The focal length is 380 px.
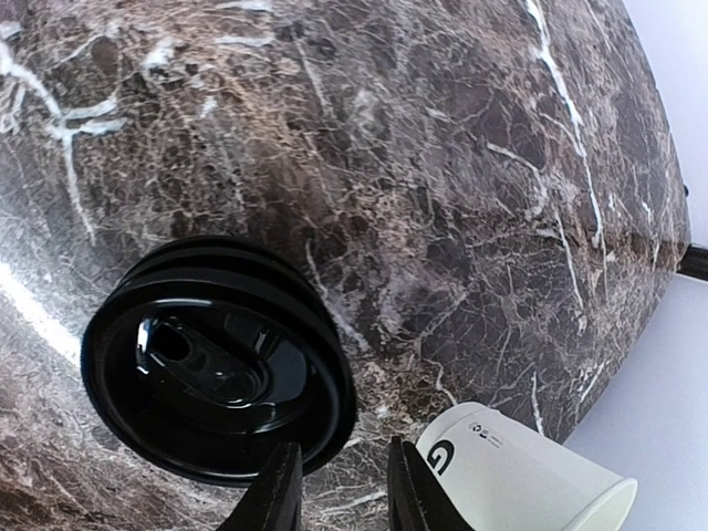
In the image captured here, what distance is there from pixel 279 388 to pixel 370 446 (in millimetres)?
96

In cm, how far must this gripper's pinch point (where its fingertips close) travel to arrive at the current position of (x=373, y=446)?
11.3

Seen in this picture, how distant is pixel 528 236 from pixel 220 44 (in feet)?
0.61

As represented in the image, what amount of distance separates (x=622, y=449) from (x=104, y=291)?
17.71 inches

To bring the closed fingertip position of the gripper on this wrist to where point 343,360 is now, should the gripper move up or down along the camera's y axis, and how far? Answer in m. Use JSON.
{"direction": "up", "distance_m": 0.025}

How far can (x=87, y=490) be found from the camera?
144 mm

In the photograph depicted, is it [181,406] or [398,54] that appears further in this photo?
[398,54]

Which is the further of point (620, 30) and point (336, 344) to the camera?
point (620, 30)

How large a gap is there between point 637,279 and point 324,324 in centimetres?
30.4

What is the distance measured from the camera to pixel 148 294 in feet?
0.30

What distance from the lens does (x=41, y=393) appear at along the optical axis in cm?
12.9

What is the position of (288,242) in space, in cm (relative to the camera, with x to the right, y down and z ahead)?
(-2.3, -1.0, 15.6)

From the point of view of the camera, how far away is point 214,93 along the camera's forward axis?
13.2cm

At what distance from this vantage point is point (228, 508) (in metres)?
0.17

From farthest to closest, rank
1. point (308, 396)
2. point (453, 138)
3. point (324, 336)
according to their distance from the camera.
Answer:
point (453, 138), point (308, 396), point (324, 336)

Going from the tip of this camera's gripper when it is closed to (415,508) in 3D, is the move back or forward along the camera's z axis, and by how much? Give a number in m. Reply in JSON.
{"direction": "back", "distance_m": 0.032}

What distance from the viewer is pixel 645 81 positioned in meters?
0.23

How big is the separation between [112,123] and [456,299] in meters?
0.18

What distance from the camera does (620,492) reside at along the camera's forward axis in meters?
0.11

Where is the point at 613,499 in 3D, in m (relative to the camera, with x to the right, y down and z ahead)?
(0.114, 0.099, 0.111)

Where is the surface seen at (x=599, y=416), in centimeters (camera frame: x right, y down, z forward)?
(24.9, 14.6, 29.2)

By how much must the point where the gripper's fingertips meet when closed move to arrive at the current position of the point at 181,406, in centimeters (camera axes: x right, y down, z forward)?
(-6.0, 0.0, 3.1)

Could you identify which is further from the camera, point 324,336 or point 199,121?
point 199,121

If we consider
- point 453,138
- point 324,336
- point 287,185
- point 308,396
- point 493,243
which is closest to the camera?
point 324,336

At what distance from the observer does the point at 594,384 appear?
0.27 metres

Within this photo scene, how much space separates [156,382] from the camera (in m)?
0.12

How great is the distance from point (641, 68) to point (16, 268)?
43.5 cm
